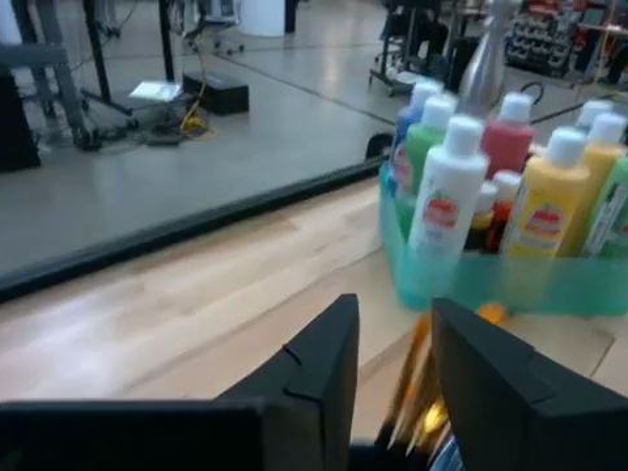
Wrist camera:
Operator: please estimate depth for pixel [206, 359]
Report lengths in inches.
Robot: 12.7 inches
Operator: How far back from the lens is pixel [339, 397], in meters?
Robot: 0.072 meters
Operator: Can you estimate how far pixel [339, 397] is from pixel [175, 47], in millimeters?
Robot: 4268 millimeters
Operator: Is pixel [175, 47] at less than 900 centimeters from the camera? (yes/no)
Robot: yes
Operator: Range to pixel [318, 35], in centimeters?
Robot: 587.8 centimeters
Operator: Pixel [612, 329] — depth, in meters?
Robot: 0.364 meters
